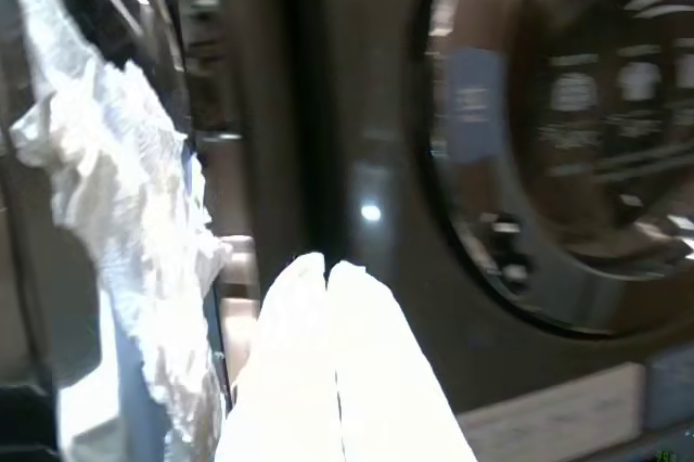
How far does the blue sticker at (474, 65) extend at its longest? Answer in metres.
0.095 m.
